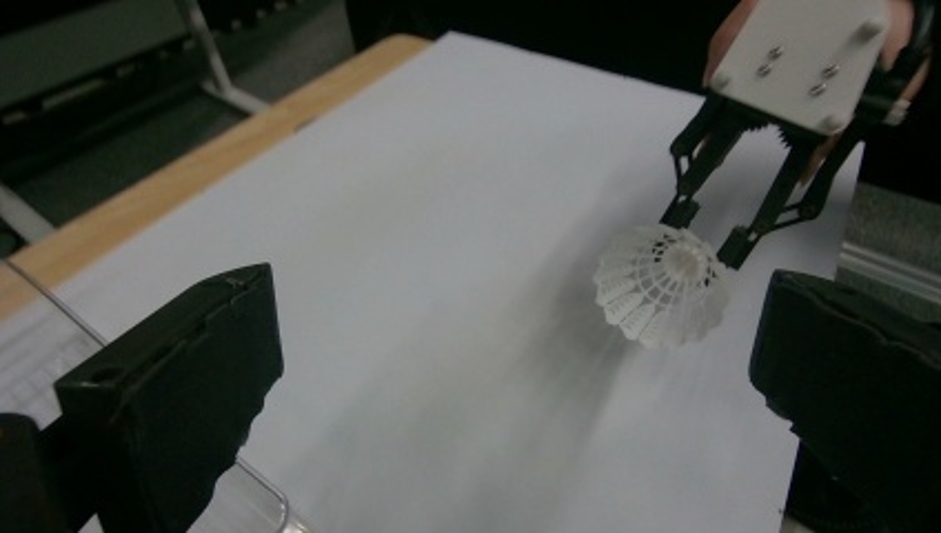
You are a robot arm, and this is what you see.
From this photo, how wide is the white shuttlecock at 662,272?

68 mm

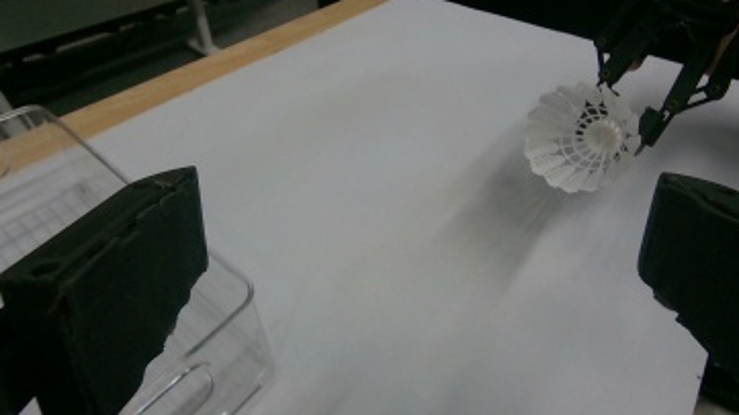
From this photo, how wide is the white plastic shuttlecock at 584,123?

70 mm

